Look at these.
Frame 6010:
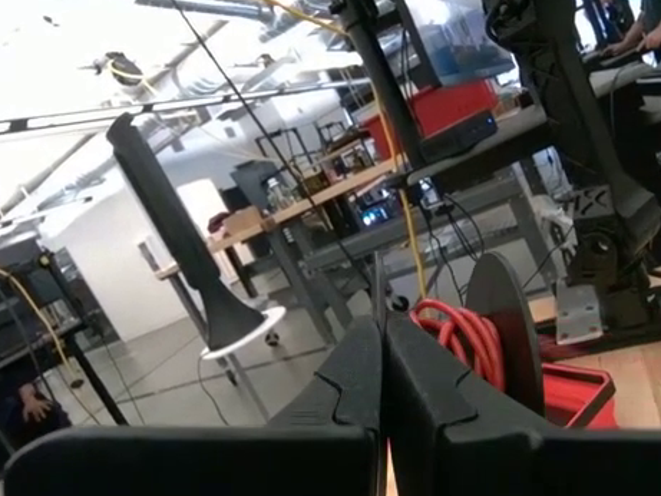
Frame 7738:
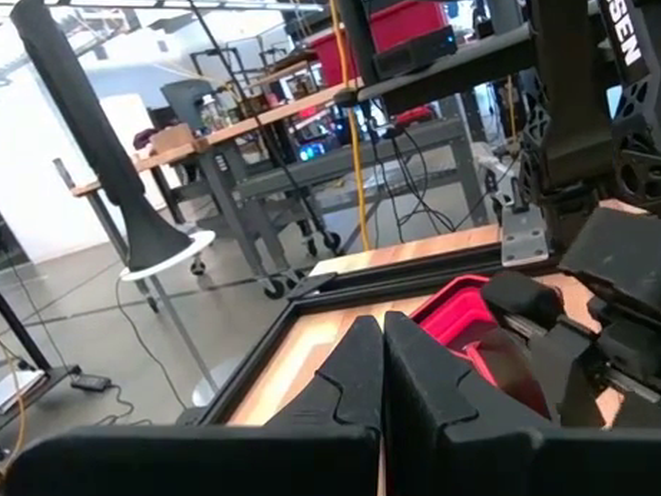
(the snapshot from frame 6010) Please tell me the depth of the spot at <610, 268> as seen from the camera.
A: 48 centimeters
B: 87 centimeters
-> A
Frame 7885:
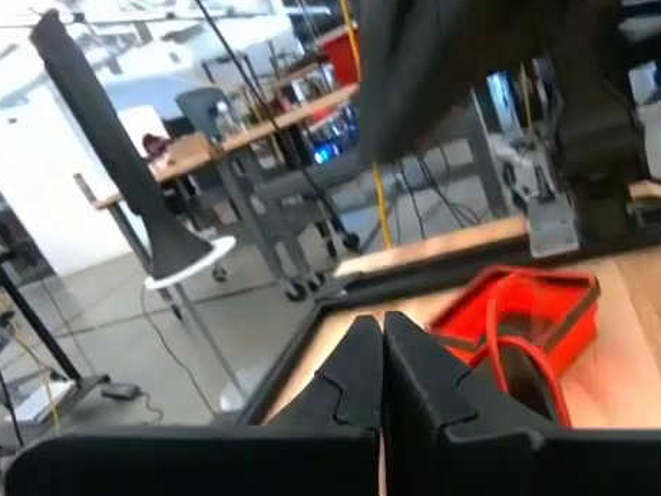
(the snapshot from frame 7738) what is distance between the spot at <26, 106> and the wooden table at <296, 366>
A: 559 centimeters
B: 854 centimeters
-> A
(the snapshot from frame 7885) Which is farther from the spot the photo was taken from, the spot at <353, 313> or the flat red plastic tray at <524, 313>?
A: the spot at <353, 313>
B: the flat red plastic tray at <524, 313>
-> A
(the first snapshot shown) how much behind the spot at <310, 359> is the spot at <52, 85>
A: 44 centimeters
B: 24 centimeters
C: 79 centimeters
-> C
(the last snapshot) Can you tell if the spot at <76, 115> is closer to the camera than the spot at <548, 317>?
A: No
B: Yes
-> A
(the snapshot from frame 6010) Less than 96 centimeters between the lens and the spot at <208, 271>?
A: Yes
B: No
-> B
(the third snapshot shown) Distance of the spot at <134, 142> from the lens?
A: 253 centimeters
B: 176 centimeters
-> B
